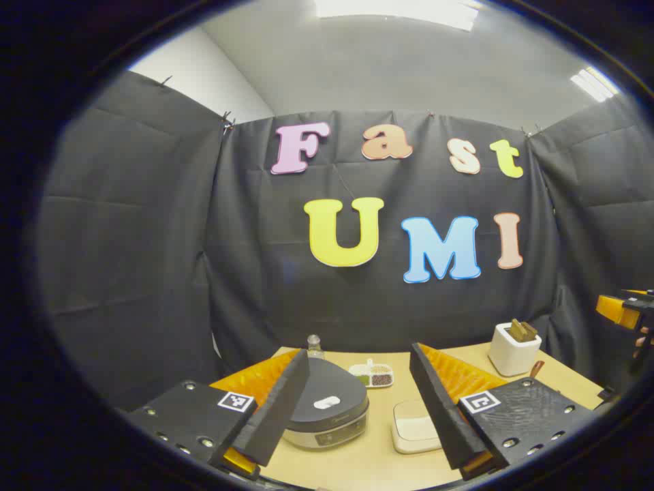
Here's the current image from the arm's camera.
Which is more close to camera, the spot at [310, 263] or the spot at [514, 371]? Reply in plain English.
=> The spot at [514, 371], by the look of it.
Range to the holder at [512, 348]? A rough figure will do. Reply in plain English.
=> Depth: 17 inches.
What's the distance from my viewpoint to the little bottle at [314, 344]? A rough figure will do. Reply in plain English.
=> It's roughly 24 inches from the lens.
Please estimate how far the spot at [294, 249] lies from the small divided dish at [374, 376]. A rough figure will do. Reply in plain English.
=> I get 26 inches.
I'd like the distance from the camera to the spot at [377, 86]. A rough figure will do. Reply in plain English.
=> Approximately 66 inches.
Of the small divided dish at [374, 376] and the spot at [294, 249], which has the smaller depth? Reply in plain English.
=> The small divided dish at [374, 376] is nearer.
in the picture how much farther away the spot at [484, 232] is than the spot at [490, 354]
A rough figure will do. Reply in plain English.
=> 10 inches.
